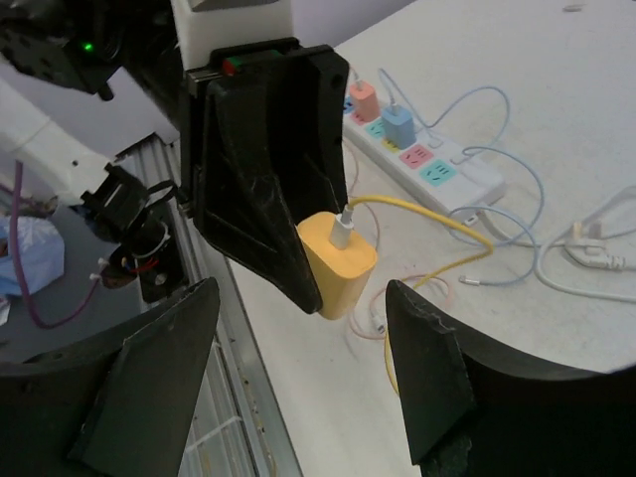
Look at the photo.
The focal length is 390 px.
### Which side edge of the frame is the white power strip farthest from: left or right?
Left

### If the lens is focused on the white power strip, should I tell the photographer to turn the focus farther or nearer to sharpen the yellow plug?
Nearer

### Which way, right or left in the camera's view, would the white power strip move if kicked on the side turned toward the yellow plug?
Right

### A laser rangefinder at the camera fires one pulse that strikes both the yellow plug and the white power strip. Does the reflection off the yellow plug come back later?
No

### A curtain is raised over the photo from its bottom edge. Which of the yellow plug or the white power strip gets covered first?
The yellow plug

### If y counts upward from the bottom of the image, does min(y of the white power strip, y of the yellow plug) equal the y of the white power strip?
No

